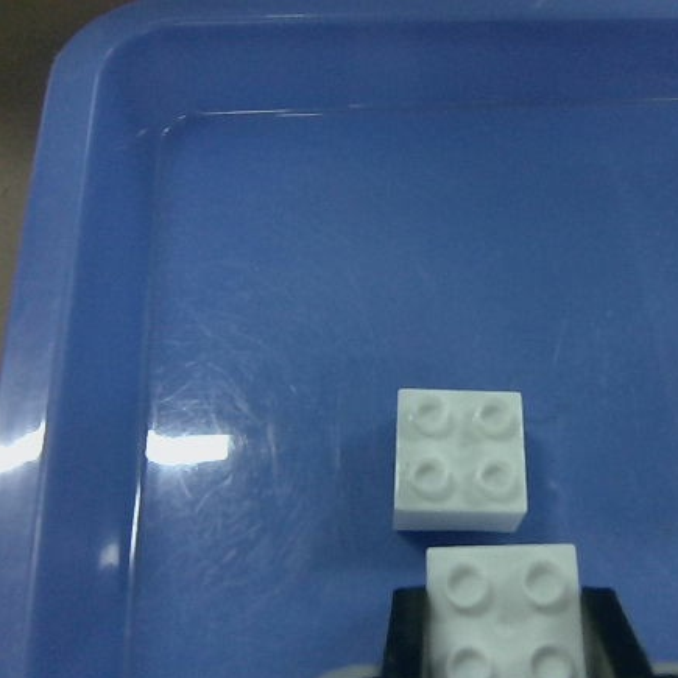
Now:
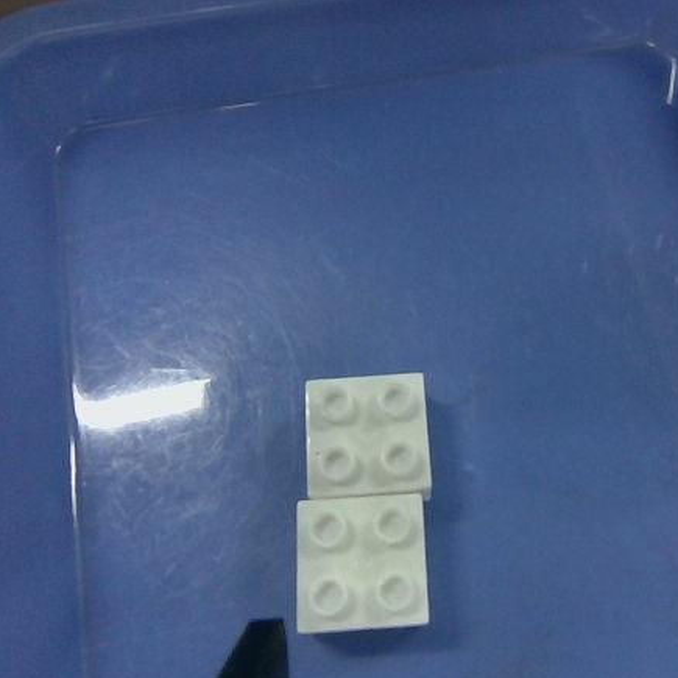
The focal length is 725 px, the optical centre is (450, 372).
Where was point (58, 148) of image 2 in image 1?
[165, 131]
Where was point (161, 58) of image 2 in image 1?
[278, 58]
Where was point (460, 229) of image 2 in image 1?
[554, 251]
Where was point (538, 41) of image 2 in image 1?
[639, 87]
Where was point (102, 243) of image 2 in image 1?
[195, 225]
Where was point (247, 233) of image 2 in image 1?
[341, 231]
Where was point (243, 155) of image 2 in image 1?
[344, 159]
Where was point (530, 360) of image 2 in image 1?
[620, 385]
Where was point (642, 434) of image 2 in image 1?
out of view
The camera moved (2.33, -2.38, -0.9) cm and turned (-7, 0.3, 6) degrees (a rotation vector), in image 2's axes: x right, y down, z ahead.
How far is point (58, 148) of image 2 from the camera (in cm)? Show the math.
Same point in image 1: (165, 131)
Lens distortion: small
With the camera's turn undone = (165, 131) rotated by (7, -0.3, -6) degrees = (117, 61)
Shift in y = 61 - 148 = -87 px
Pixels from centre = 61 - 372 = -311 px
Depth = (focal length · move down - pixels from centre · move ahead) / shift = (725 · (-2.38) - (-311) · (-0.9)) / (-87) = (-1725.5 - 279.9) / (-87) = -2005.4 / (-87) = 23.1 cm
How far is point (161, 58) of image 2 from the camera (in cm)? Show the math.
Same point in image 1: (278, 58)
Lens distortion: small
With the camera's turn undone = (278, 58) rotated by (7, -0.3, -6) degrees = (224, -32)
Shift in y = -32 - 58 = -90 px
Pixels from centre = -32 - 372 = -404 px
Depth = (focal length · move down - pixels from centre · move ahead) / shift = (725 · (-2.38) - (-404) · (-0.9)) / (-90) = (-1725.5 - 363.6) / (-90) = -2089.1 / (-90) = 23.2 cm
